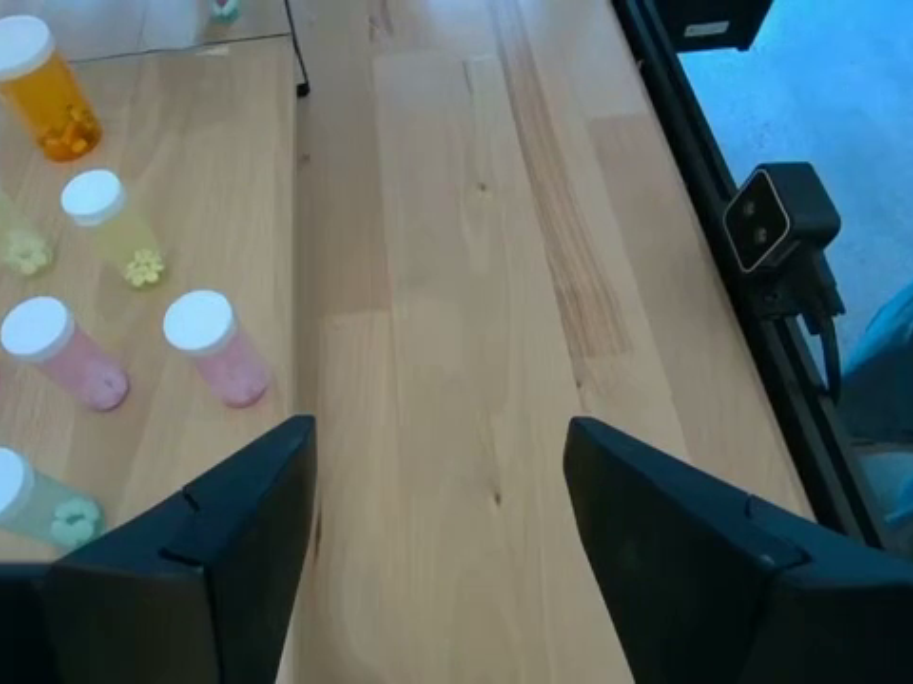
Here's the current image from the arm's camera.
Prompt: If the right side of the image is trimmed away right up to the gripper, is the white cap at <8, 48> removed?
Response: no

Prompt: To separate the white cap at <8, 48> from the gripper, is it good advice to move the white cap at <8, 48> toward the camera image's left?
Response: yes

